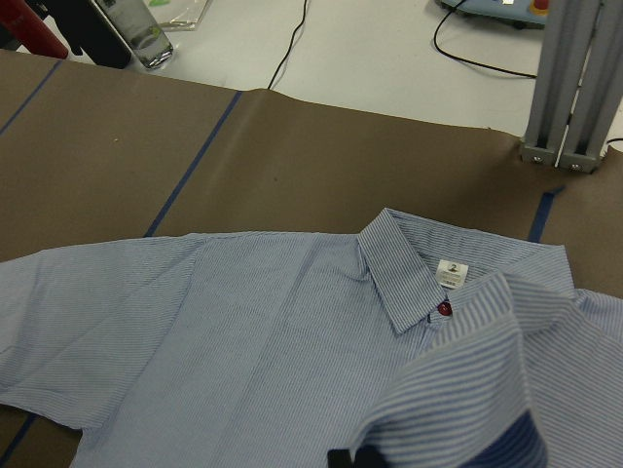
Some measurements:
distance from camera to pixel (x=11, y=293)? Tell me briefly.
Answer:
Roughly 55.6 cm from the viewpoint.
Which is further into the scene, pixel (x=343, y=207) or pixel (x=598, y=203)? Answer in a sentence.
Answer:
Pixel (x=343, y=207), it's more distant.
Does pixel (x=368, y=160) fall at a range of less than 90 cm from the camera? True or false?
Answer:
True.
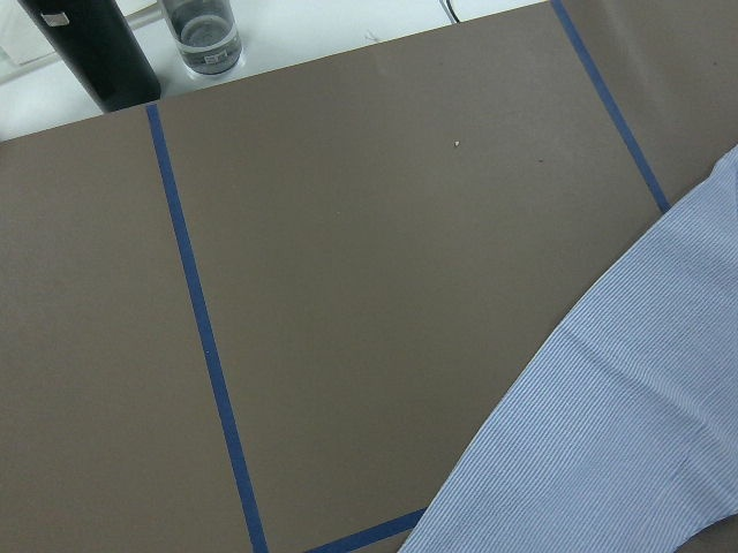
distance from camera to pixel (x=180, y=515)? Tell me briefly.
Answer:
Roughly 38.6 cm from the viewpoint.
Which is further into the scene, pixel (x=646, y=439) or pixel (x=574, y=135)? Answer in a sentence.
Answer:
Pixel (x=574, y=135), it's more distant.
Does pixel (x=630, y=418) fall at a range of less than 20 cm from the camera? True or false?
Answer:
False.
